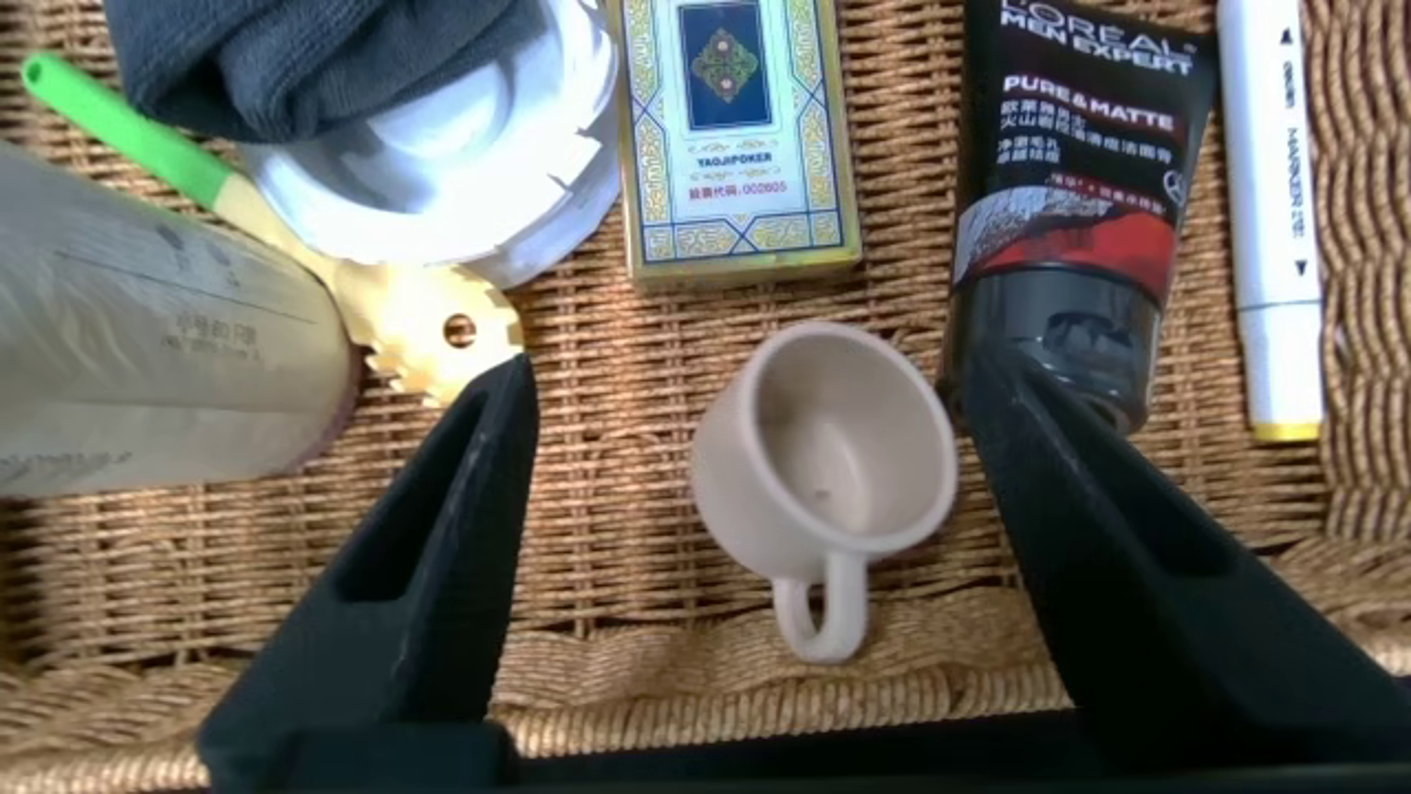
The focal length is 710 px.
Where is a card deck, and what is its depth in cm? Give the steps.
Pixel: (733, 133)
Endpoints: (619, 146), (845, 128)
Apparent size = sqrt((845 - 619)^2 + (146 - 128)^2) = 227 px
Real size: about 6.1 cm
Depth = focal length * real size / apparent size = 710 * 6.1 / 227 = 19.1 cm
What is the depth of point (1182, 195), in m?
0.17
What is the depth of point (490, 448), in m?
0.10
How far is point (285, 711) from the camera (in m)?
0.06
